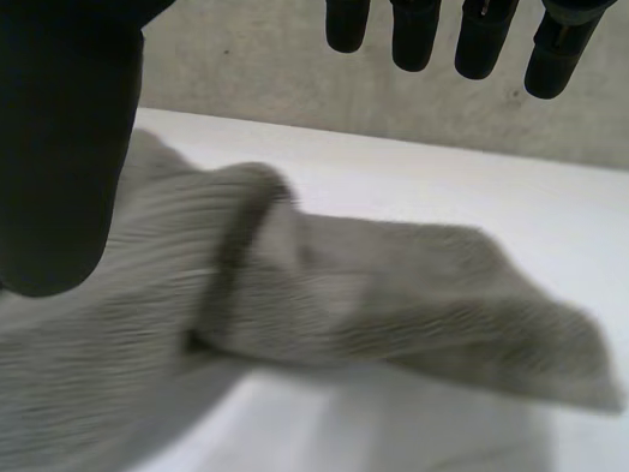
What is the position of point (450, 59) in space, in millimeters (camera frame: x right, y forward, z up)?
(171, 588, 221)

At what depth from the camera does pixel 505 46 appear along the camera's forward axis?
0.554m

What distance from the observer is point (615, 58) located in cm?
51.4

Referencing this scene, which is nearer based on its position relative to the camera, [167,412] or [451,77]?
[167,412]

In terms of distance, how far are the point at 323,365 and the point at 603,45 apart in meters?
0.490

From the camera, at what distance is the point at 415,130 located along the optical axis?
0.647 m

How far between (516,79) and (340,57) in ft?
0.756

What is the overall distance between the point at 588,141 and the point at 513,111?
96 millimetres

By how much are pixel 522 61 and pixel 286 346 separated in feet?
1.553

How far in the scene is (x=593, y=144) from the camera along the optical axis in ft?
1.842

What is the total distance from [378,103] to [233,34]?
23.9 cm

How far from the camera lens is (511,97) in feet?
1.894

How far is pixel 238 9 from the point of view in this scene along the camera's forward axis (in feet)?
2.209

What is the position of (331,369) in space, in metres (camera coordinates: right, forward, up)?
(0.010, 0.267, -0.075)

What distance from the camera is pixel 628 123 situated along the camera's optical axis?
21.12 inches

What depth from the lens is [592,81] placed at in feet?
1.748

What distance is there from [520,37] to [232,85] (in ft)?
1.351

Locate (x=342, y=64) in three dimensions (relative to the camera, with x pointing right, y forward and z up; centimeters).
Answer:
(3.9, 64.9, 23.5)

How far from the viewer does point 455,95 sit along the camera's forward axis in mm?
606
